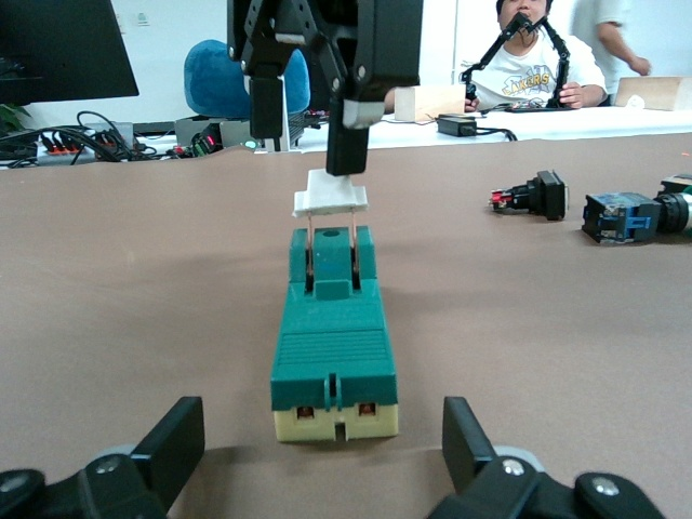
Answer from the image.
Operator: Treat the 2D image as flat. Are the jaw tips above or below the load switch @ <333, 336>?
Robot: Below
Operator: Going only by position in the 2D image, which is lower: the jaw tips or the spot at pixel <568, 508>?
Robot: The spot at pixel <568, 508>
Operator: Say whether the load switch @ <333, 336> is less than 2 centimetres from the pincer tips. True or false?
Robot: False
